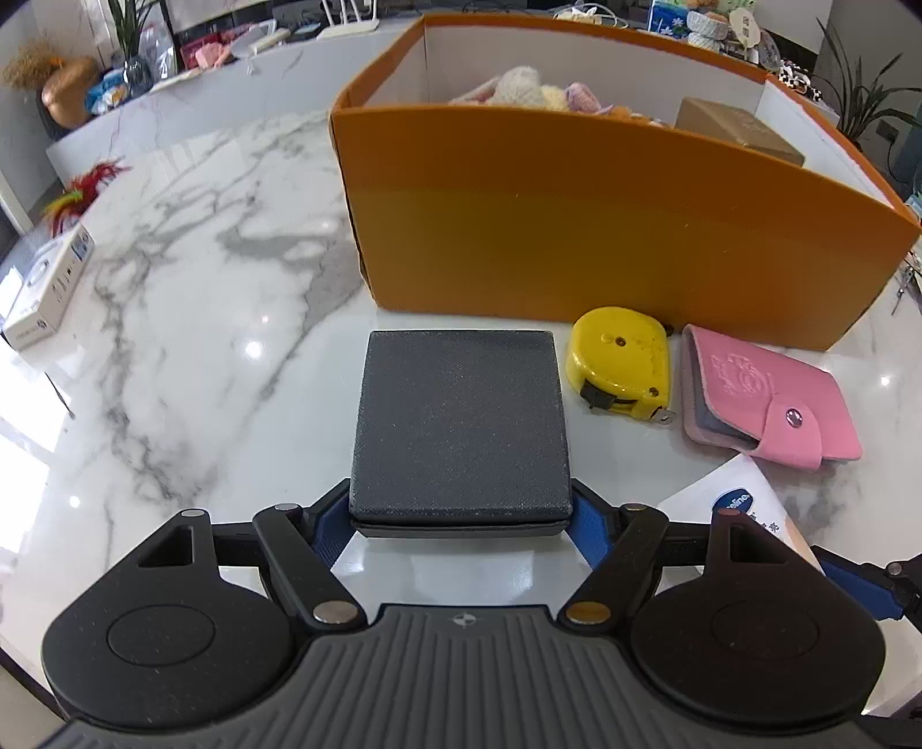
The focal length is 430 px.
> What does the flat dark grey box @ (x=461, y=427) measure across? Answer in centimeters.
About 6.4 centimeters.
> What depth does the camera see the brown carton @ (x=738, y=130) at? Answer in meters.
0.160 meters or so.
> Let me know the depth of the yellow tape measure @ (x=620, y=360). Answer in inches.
About 7.3 inches.
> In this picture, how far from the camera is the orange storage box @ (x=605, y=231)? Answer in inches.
Looks like 6.5 inches.
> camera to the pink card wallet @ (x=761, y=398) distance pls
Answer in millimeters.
Around 173 millimeters.
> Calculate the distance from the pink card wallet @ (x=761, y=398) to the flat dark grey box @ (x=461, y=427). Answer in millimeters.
My estimate is 153 millimeters.
